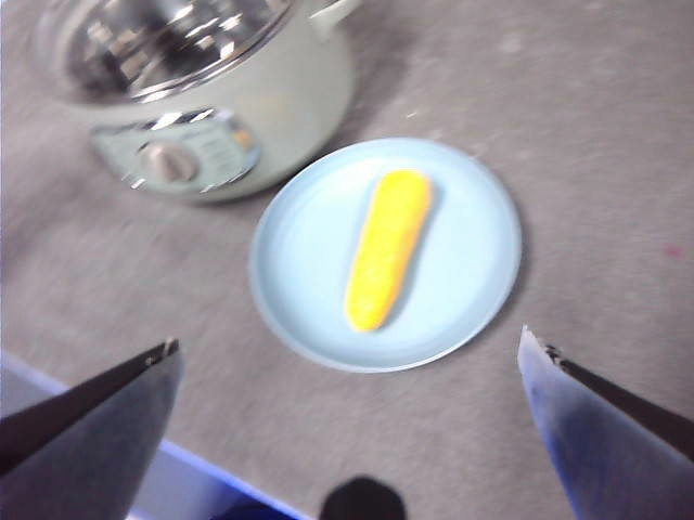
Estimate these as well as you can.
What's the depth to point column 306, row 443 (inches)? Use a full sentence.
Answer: Seen from the camera, point column 306, row 443 lies at a depth of 12.8 in.
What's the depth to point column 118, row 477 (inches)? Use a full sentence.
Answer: Seen from the camera, point column 118, row 477 lies at a depth of 3.9 in.
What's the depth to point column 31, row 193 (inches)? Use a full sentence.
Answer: Seen from the camera, point column 31, row 193 lies at a depth of 20.2 in.
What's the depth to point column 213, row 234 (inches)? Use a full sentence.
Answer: Seen from the camera, point column 213, row 234 lies at a depth of 17.0 in.
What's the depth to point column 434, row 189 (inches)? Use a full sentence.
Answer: Seen from the camera, point column 434, row 189 lies at a depth of 15.5 in.
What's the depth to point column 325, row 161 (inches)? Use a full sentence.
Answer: Seen from the camera, point column 325, row 161 lies at a depth of 16.2 in.
